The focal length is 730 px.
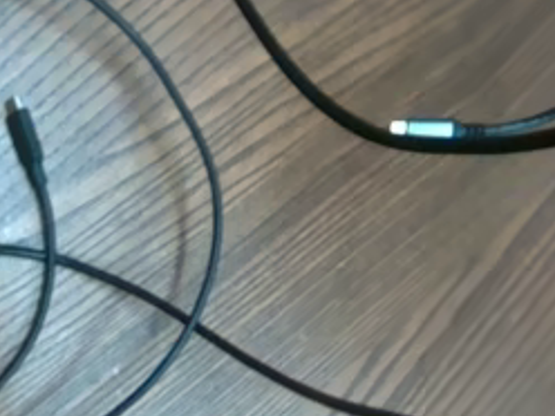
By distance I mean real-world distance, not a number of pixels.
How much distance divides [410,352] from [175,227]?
0.148m

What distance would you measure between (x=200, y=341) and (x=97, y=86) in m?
0.131

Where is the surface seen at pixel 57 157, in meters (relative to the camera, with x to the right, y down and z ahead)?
(-0.100, -0.023, 0.321)

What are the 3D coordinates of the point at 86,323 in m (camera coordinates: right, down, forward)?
(-0.088, 0.053, 0.323)

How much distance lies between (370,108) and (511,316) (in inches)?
5.67

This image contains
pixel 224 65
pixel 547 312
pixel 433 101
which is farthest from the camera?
pixel 547 312

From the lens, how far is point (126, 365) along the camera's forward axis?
1.085ft

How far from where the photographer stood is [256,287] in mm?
363

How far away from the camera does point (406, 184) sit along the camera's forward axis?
407mm

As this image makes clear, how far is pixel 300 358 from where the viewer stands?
1.223 feet

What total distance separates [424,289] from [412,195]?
0.051m

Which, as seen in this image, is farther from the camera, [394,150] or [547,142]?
[547,142]

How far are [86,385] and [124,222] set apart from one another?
0.078 meters

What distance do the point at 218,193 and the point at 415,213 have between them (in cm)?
11.6

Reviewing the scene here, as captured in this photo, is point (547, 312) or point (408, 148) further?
point (547, 312)

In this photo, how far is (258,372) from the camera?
0.361m

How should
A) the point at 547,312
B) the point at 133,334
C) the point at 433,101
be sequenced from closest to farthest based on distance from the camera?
1. the point at 133,334
2. the point at 433,101
3. the point at 547,312

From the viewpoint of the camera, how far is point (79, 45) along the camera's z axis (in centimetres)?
32.9

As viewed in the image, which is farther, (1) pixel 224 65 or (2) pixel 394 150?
(2) pixel 394 150

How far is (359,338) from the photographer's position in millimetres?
389

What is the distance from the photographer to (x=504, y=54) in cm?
44.1

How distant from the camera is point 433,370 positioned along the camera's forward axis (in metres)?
0.409

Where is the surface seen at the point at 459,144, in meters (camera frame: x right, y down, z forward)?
(0.097, -0.034, 0.424)
